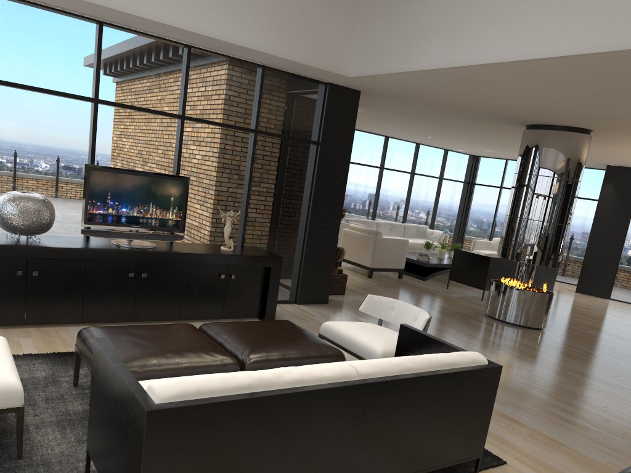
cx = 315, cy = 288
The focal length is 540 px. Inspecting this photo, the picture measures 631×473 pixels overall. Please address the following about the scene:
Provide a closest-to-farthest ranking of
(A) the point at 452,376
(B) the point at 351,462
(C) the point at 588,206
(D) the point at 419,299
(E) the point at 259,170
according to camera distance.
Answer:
1. (B) the point at 351,462
2. (A) the point at 452,376
3. (E) the point at 259,170
4. (D) the point at 419,299
5. (C) the point at 588,206

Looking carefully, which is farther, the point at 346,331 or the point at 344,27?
the point at 344,27

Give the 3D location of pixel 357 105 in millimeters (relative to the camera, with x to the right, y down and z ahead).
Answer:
(523, -2269, 6742)

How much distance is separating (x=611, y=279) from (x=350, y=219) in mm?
5628

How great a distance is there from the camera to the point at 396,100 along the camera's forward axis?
7.06 m

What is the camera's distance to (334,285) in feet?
25.8

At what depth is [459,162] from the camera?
1378 cm

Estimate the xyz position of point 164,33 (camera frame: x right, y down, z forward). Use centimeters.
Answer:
(-142, -241, 514)

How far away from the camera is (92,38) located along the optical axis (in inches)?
198

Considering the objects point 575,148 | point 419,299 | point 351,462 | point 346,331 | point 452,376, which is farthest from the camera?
point 419,299

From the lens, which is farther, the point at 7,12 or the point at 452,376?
the point at 7,12

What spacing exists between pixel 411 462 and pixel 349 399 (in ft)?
2.12

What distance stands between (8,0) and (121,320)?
2.90 m

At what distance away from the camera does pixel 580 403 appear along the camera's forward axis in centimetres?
490

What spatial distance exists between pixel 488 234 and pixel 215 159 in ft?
32.0

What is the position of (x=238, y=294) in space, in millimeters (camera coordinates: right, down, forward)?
(-821, 58, 5774)

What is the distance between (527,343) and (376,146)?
680 centimetres

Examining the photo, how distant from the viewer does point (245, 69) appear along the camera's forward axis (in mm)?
5931

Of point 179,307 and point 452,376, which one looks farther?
point 179,307

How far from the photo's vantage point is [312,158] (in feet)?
21.9

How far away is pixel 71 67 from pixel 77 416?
3386 mm

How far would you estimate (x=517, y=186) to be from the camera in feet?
24.7

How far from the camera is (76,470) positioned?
2762 mm
